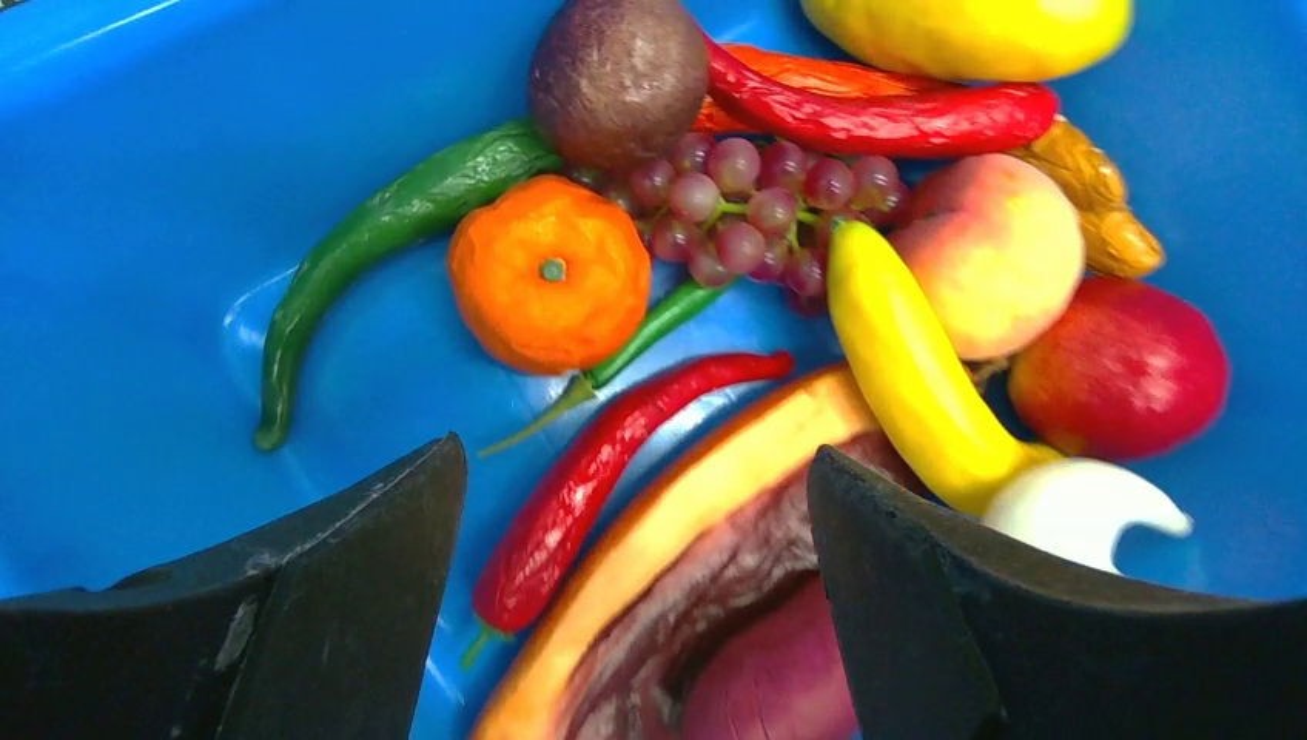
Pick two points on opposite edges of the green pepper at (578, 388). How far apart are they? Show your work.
True size ≈ 10.2 cm
Opposite edges: (505, 448), (704, 286)
Size in pixels = √((704 − 505)² + (448 − 286)²) = 257 px
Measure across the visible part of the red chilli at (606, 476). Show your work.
True size ≈ 13.9 cm
Opposite edges: (473, 606), (734, 353)
Size in pixels = √((734 − 473)² + (606 − 353)²) = 363 px
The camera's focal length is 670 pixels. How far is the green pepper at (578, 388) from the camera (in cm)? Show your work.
Depth = focal length × true size ÷ size in pixels = 670 × 10.2 ÷ 257 = 26.6 cm
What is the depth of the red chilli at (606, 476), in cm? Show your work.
Depth = focal length × true size ÷ size in pixels = 670 × 13.9 ÷ 363 = 25.7 cm
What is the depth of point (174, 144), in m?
0.17
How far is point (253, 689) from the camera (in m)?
0.07
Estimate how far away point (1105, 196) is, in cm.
25.7
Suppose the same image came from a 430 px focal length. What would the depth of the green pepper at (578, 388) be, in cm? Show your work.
Depth = focal length × true size ÷ size in pixels = 430 × 10.2 ÷ 257 = 17.1 cm
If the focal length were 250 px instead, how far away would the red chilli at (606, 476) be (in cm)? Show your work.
Depth = focal length × true size ÷ size in pixels = 250 × 13.9 ÷ 363 = 9.6 cm
